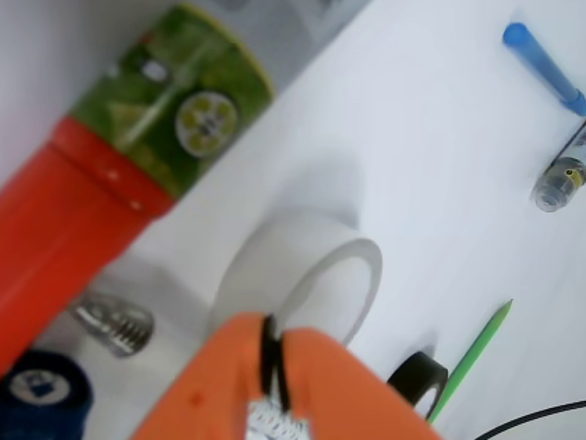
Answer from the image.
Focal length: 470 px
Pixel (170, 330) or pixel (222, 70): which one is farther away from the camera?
pixel (170, 330)
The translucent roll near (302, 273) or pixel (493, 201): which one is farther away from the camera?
pixel (493, 201)
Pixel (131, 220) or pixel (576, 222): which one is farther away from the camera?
pixel (576, 222)
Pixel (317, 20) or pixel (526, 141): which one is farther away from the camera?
pixel (526, 141)
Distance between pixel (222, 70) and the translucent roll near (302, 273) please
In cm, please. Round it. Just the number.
5
